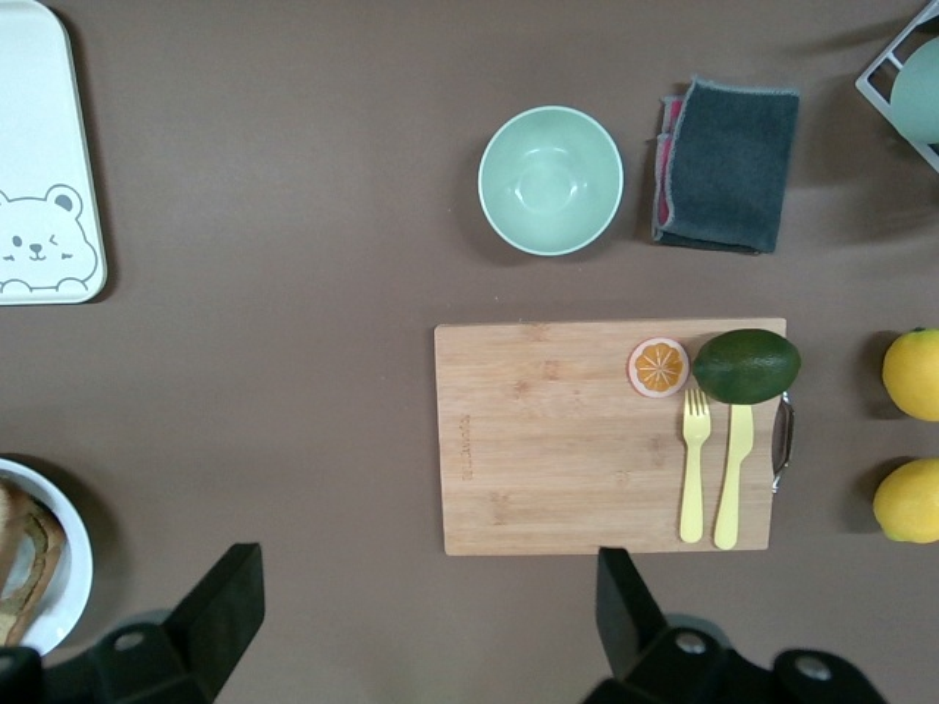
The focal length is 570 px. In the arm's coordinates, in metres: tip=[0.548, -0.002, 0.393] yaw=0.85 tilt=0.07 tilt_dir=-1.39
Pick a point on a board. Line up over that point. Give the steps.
Board: at (558, 439)
Spot straight below the gripper: (475, 348)
Offset right in the image ~ 0.081 m
Offset up in the image ~ -0.091 m
Image right, in the arm's axes = (cos(yaw), sin(yaw)) = (cos(0.85), sin(0.85)) = (0.660, 0.751)
Image up, in the arm's axes = (-sin(yaw), cos(yaw)) = (-0.751, 0.660)
Move = offset right * image right + offset up * image up = 0.081 * (0.660, 0.751) + (-0.091) * (-0.751, 0.660) = (0.122, 0.001) m
New position = tip + move = (0.548, -0.002) + (0.122, 0.001) = (0.670, -0.001) m
Distance to move = sqrt(0.122**2 + 0.001**2) = 0.122 m
Lined up already (within 0.02 m)? 0.122 >= 0.02, so no
